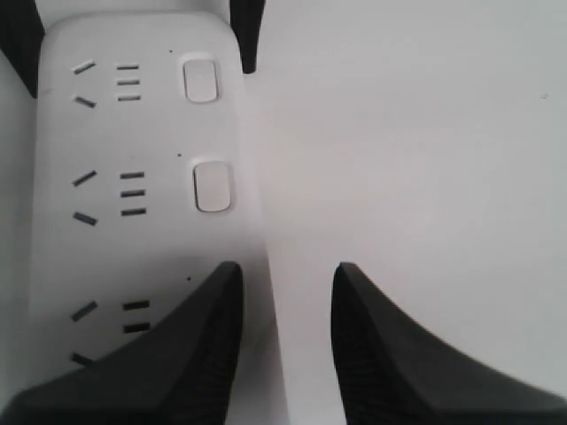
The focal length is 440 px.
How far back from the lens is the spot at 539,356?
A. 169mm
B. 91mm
A.
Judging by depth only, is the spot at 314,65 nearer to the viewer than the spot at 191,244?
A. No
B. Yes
A.
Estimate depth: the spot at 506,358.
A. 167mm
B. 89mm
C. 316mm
A.
